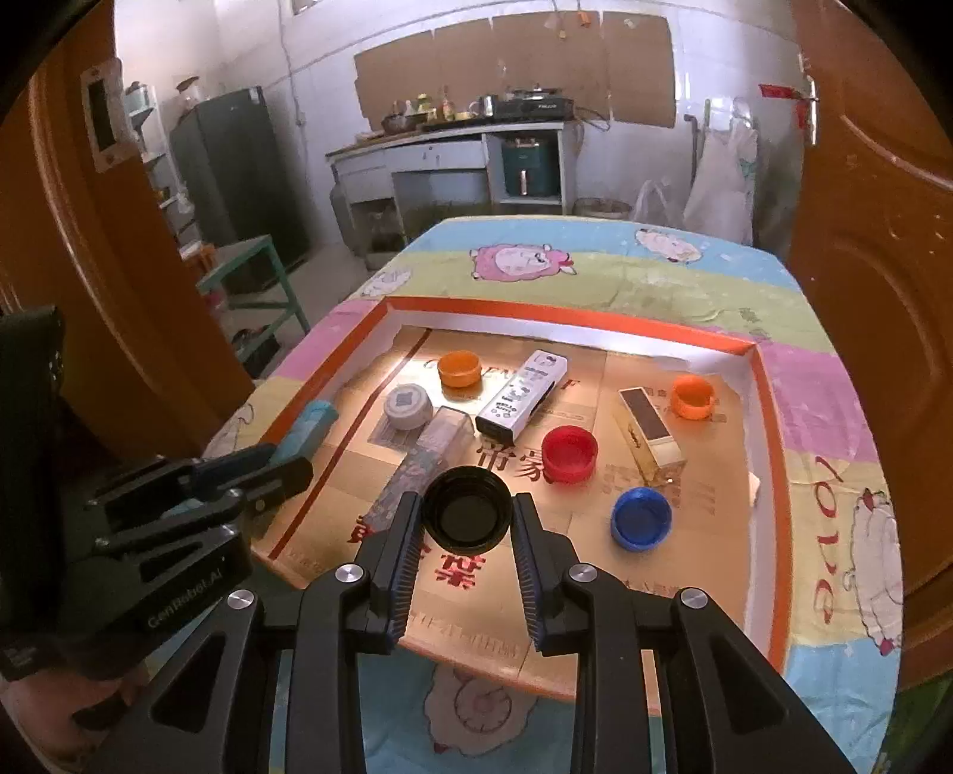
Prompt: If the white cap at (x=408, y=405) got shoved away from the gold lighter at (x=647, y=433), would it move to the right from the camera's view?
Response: no

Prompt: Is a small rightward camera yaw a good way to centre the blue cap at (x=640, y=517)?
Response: yes

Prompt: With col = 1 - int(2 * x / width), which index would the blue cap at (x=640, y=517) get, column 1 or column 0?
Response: column 0

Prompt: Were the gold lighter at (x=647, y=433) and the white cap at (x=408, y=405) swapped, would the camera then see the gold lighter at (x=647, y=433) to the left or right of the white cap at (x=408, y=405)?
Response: left

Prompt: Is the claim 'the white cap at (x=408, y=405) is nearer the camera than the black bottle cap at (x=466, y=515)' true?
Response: no

